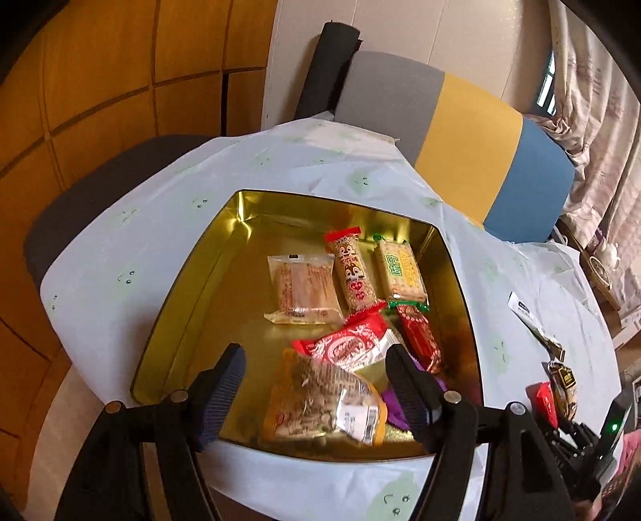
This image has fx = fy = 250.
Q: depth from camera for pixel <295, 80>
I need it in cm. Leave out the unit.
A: 100
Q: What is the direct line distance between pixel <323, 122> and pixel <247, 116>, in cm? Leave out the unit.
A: 61
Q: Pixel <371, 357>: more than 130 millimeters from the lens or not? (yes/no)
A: Yes
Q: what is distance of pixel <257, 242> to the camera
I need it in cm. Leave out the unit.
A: 31
